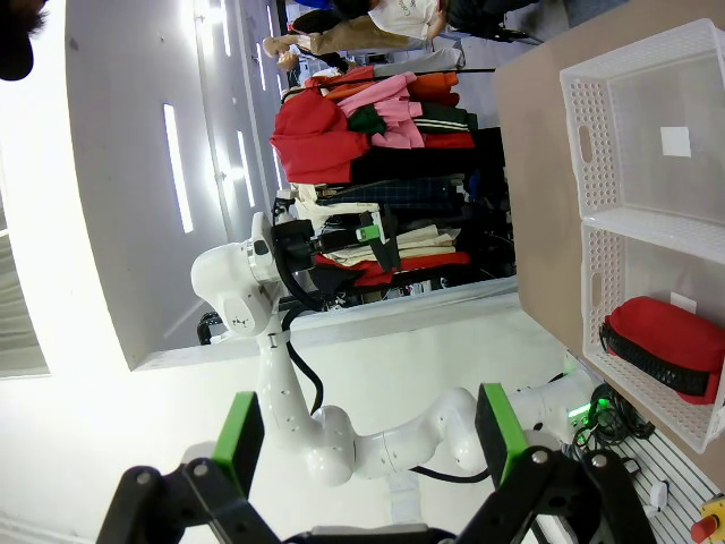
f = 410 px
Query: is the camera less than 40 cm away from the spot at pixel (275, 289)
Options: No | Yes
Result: No
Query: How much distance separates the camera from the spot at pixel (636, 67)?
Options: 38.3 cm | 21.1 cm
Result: 38.3 cm
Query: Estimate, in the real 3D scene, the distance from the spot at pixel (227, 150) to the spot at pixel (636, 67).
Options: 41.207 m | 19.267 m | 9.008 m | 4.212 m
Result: 4.212 m
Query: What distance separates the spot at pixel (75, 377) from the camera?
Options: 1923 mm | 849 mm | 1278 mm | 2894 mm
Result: 1923 mm
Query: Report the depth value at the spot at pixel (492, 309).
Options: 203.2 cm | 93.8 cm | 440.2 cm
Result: 203.2 cm
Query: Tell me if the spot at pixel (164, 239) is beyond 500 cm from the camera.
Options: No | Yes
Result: No
